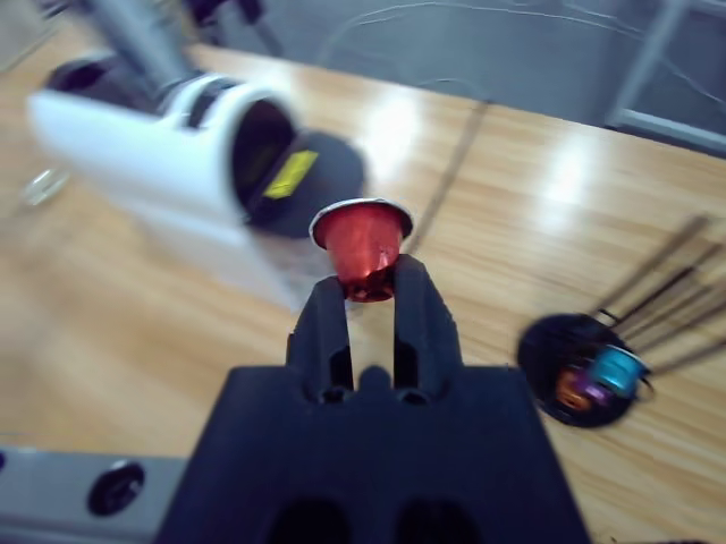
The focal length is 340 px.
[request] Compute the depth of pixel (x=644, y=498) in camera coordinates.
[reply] Roughly 27.9 centimetres from the viewpoint.
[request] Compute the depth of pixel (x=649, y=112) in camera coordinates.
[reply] Roughly 157.6 centimetres from the viewpoint.
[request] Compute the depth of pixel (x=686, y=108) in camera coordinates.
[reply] Roughly 158.9 centimetres from the viewpoint.
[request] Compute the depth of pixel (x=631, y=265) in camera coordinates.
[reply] Roughly 37.5 centimetres from the viewpoint.
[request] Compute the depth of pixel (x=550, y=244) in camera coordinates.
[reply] Roughly 39.5 centimetres from the viewpoint.
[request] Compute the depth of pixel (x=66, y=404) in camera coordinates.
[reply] Roughly 35.6 centimetres from the viewpoint.
